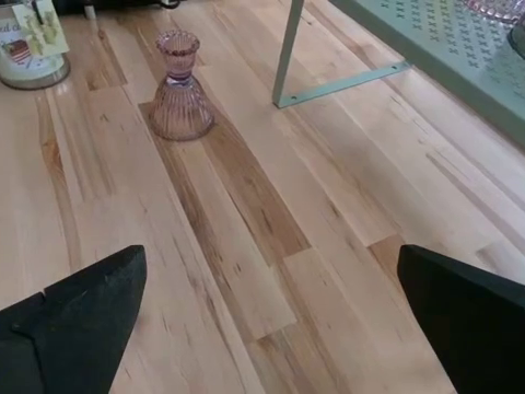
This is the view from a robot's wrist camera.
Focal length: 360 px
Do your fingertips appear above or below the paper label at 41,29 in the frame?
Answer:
below
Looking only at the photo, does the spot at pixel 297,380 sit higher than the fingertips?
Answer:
no
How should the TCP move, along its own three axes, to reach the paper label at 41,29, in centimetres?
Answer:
left by 22.0 centimetres, up by 9.1 centimetres, forward by 29.6 centimetres
